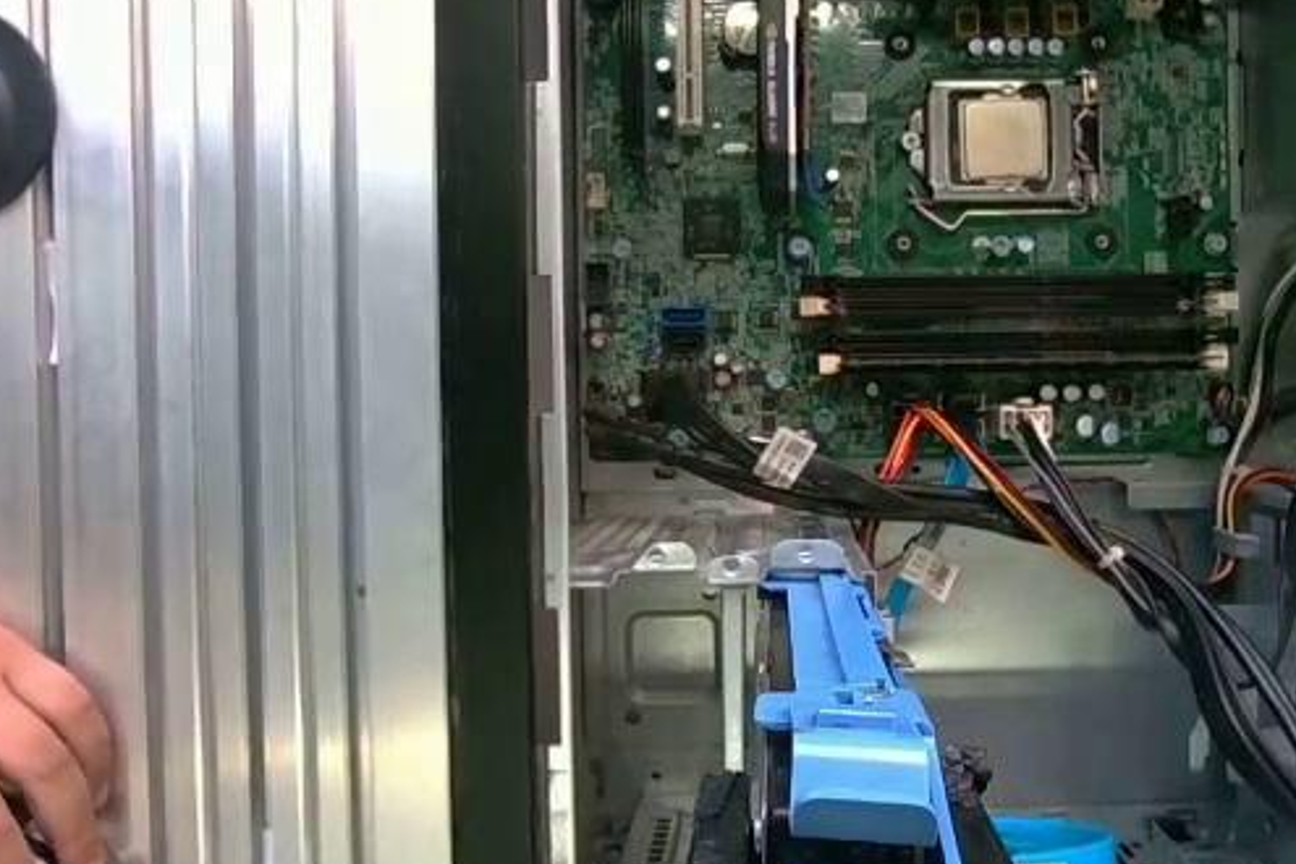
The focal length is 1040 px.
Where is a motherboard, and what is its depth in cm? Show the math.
Position in the image: (909, 72)
Edges: (582, 133), (1229, 133)
Apparent span = 1229 − 582 = 647 px
Actual span ≈ 24.3 cm
Distance from the camera = focal length × actual span ÷ apparent span = 1040 × 24.3 ÷ 647 = 39.1 cm
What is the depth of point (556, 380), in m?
0.236
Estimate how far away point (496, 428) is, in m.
0.230
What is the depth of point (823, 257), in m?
0.386
